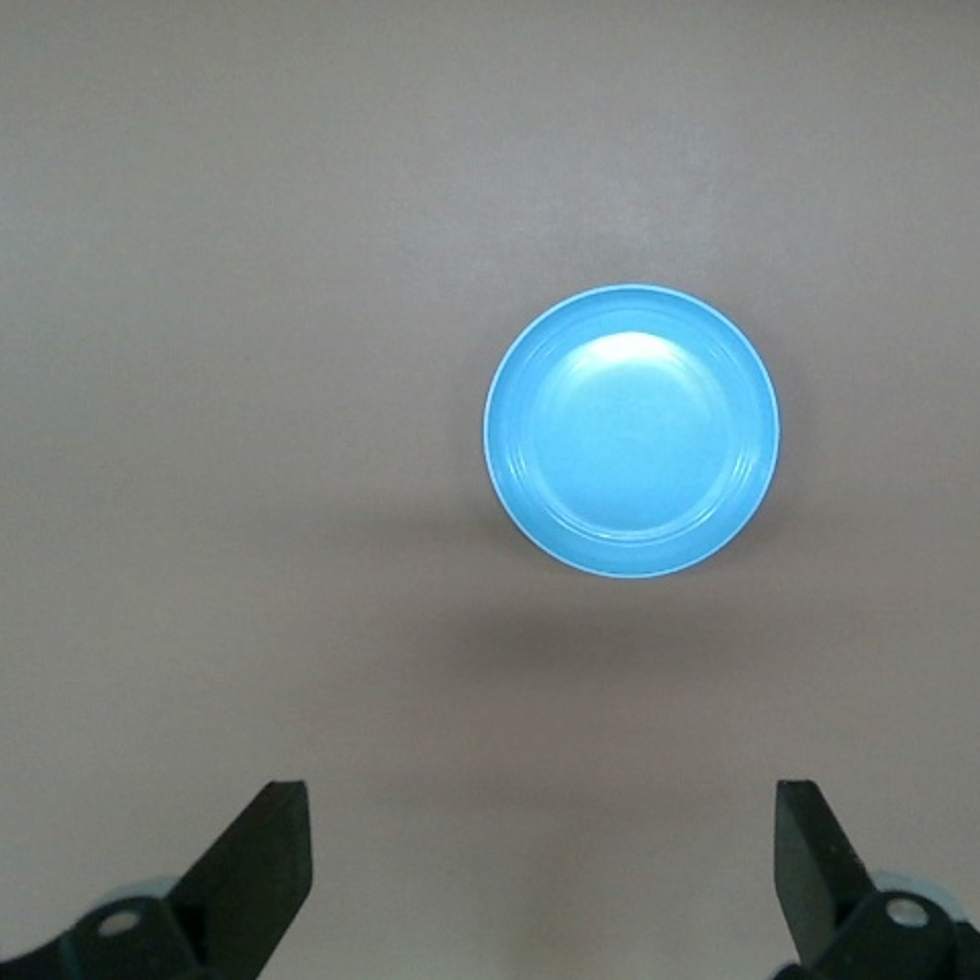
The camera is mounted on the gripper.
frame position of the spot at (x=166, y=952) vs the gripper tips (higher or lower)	Lower.
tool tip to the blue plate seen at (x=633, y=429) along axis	0.39 metres.
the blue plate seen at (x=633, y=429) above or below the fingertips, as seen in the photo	Above.
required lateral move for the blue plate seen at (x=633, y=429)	Right.
